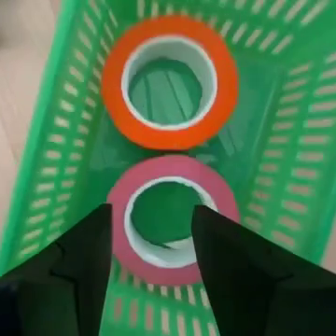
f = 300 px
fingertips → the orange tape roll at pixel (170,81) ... 8.0 cm
